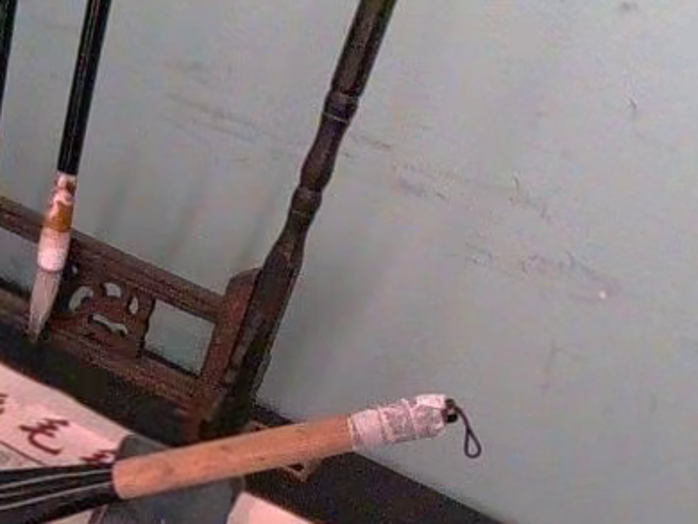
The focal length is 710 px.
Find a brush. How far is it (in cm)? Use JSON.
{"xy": [56, 220], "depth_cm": 30.4}
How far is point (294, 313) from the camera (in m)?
0.440
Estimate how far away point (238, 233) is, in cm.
43.1
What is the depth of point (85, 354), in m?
0.338
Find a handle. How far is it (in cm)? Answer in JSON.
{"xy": [403, 421], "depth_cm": 23.2}
